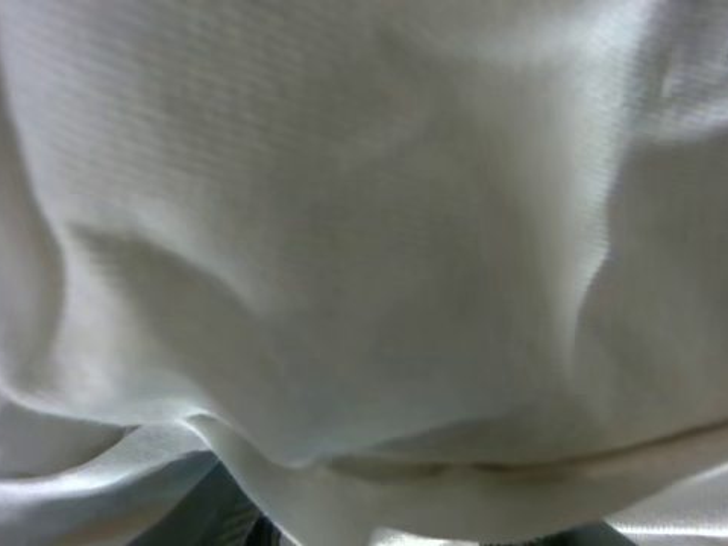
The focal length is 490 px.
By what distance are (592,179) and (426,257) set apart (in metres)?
0.027

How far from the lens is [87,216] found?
0.244 ft

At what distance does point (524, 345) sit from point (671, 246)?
28mm

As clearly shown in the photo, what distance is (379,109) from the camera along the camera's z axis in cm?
6.7

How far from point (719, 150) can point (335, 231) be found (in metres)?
0.057

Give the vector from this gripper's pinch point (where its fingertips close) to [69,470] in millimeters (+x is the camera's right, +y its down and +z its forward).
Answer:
(-61, 5, 3)

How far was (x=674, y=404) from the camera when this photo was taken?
8.6 cm

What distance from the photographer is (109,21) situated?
0.062 metres

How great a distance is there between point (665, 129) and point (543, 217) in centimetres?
2.0

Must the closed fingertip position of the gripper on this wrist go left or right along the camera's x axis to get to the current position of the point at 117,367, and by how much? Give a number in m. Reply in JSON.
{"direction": "left", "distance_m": 0.045}

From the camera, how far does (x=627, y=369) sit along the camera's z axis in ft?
0.275

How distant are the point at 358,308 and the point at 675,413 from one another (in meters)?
0.061

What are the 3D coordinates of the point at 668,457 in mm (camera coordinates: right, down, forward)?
(55, 34, 87)

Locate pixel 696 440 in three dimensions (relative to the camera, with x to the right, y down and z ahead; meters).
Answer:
(0.061, 0.031, 0.087)

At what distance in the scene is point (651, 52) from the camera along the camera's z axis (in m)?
0.063

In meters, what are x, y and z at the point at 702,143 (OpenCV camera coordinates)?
(0.048, -0.018, 0.068)

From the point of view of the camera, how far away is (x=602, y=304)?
0.263 ft

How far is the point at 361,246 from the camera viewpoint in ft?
0.248

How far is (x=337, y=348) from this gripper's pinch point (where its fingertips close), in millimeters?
25

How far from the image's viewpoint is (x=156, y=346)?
83mm

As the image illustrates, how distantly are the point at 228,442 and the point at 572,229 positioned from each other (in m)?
0.066
